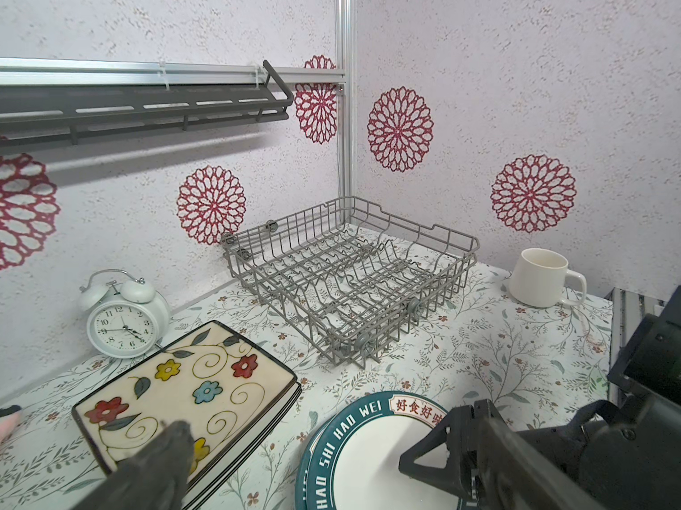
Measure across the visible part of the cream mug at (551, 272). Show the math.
True size ≈ 10.9 cm
Edges: (541, 307), (557, 253)
Size in the image = √((557 − 541)² + (307 − 253)²) = 56 px
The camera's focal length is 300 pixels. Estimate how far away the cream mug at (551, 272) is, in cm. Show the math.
Distance = focal length × true size ÷ size in the image = 300 × 10.9 ÷ 56 = 58.4 cm
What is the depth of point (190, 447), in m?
0.08
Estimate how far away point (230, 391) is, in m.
0.41
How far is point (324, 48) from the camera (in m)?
0.82
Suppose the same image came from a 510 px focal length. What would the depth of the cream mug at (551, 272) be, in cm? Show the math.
Distance = focal length × true size ÷ size in the image = 510 × 10.9 ÷ 56 = 99.3 cm
